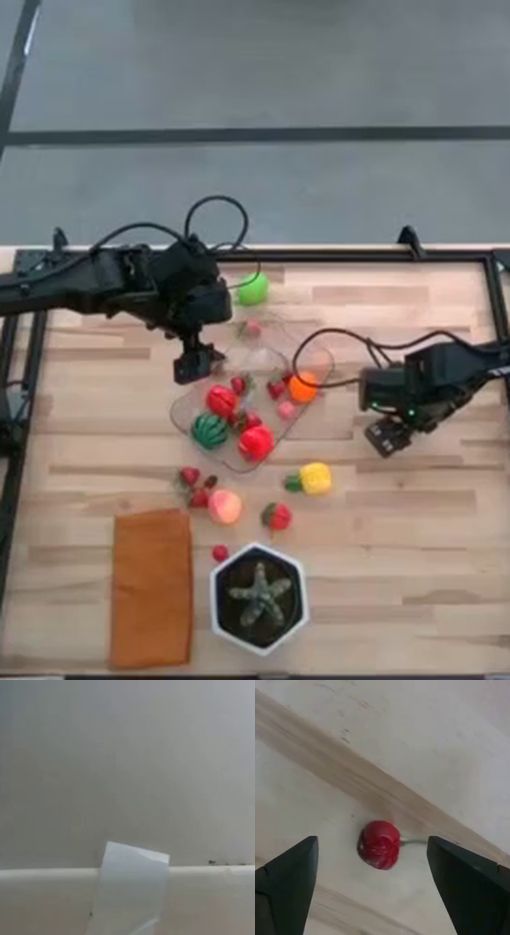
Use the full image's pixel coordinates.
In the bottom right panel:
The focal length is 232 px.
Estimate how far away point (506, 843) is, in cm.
12.4
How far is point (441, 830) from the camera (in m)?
0.12
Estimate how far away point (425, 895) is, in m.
0.14
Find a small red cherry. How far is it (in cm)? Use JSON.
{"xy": [379, 845], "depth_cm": 10.4}
